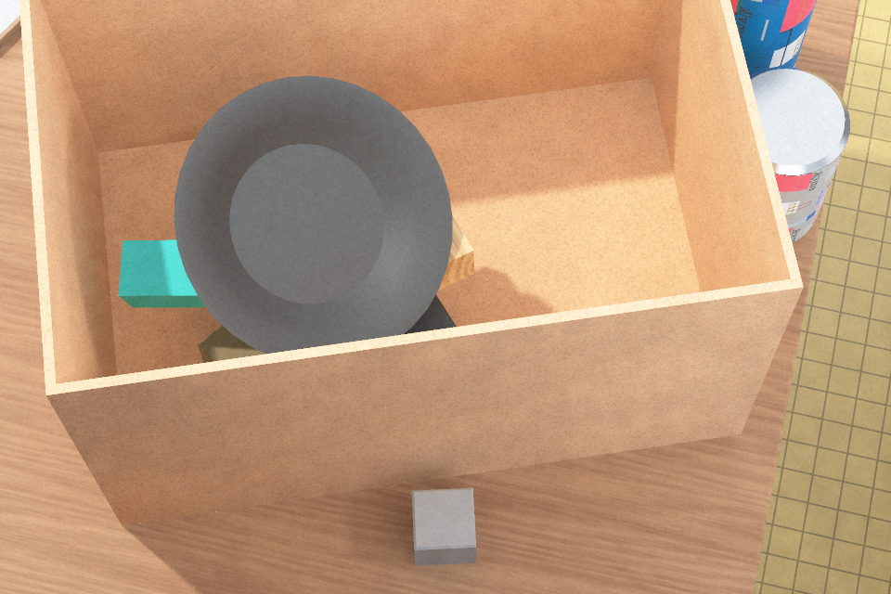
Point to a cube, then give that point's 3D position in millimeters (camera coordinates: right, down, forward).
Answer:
[444,526], at (-1, 133, 1051)

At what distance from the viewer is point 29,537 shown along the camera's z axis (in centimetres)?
108.7

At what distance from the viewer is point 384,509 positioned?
43.05 inches

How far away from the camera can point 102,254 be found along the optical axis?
1.14m

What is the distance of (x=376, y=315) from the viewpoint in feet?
3.32

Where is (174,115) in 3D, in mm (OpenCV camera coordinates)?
(-174, -116, 1162)

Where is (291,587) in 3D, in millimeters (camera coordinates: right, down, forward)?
(-91, 172, 1074)

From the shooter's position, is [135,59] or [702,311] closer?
[702,311]

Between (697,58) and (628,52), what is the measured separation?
4.85 inches

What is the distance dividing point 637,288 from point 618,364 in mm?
186

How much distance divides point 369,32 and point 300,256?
174 millimetres

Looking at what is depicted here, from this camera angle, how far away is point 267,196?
3.300ft

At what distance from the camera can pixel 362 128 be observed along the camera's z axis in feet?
3.35

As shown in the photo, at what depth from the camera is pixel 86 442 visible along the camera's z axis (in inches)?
37.61

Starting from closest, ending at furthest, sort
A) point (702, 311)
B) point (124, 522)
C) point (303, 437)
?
1. point (702, 311)
2. point (303, 437)
3. point (124, 522)

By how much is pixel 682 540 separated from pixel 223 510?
0.907 ft

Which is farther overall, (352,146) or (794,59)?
(794,59)

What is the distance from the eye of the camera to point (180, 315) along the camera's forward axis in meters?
1.14
